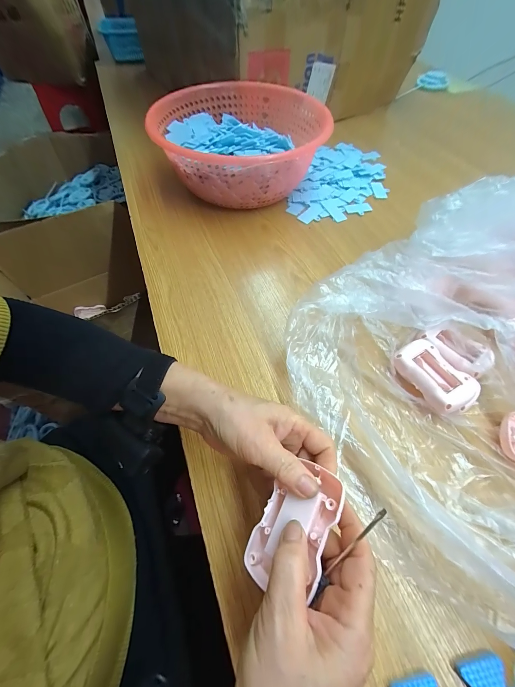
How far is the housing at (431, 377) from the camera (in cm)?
31.6
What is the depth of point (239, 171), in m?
0.460
